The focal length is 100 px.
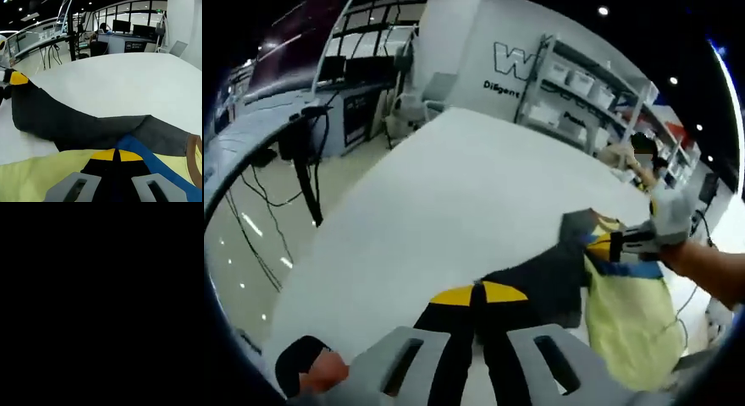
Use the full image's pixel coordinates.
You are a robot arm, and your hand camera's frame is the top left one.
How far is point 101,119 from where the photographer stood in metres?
0.153

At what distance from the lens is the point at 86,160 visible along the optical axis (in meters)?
0.102

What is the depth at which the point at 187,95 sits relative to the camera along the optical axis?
199 mm

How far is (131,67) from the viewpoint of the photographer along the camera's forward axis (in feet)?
1.052

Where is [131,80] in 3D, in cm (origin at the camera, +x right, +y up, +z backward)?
(8.3, 5.6, -25.2)

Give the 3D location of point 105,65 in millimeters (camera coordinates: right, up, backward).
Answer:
(14, 125, -333)

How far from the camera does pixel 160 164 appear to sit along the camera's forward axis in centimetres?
8.9

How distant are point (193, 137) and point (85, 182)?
178mm

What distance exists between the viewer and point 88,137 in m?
0.126

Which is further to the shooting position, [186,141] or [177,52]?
[177,52]

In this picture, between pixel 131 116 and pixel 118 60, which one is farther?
pixel 118 60

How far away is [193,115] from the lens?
146 millimetres

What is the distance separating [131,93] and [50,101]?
171 mm

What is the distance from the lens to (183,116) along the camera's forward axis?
0.149 meters

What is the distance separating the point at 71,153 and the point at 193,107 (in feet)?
0.939

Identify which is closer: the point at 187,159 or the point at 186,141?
the point at 187,159

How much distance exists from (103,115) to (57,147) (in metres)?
0.093
